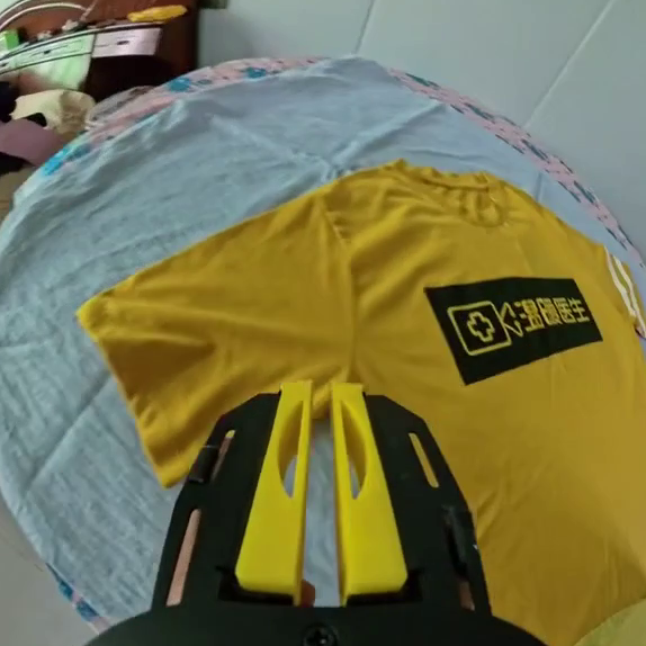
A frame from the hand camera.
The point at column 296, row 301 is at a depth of 0.363 m.
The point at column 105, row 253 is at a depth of 0.354 m.
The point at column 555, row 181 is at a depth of 0.812 m.
